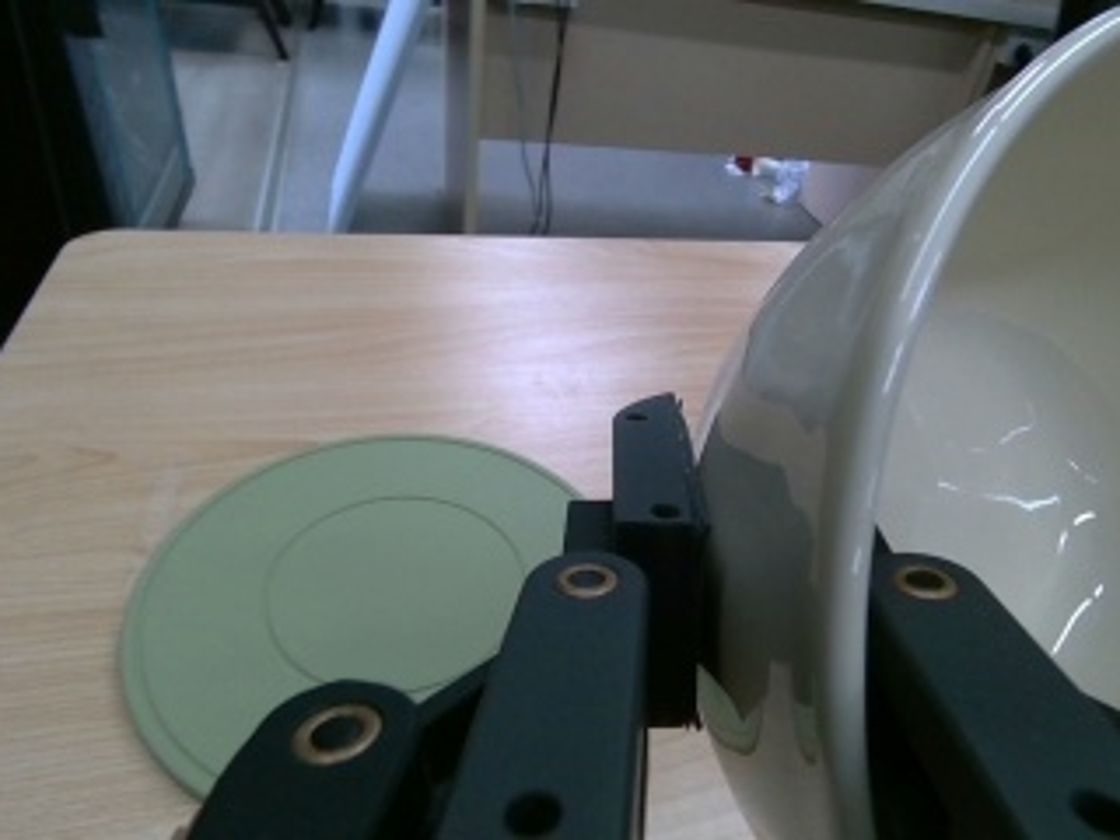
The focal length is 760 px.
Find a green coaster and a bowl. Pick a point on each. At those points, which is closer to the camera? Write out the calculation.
Green coaster: pixel (344, 568), depth ≈ 25.6 cm
Bowl: pixel (1051, 379), depth ≈ 15.7 cm
Compare the depths: 15.7 < 25.6
Closer to the camera: bowl
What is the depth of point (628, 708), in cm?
5.7
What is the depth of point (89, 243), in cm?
40.0
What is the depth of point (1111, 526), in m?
0.163
